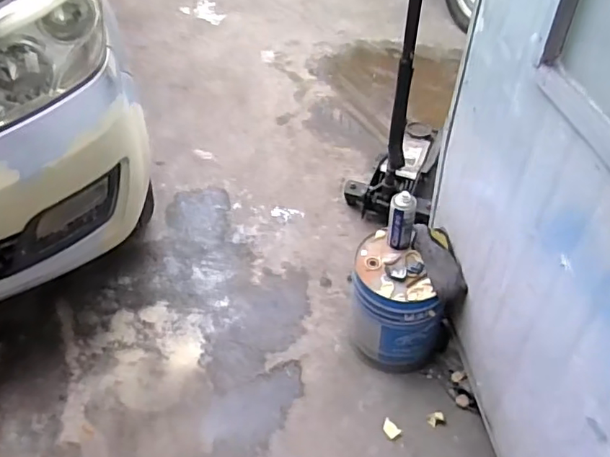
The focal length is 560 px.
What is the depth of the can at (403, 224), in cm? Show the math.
Edges: (404, 190), (398, 250)
Physical size ≈ 16.1 cm
Apparent size = sqrt((404 - 398)^2 + (250 - 190)^2) = 60 px
Depth = focal length * physical size / apparent size = 560 * 16.1 / 60 = 150.3 cm
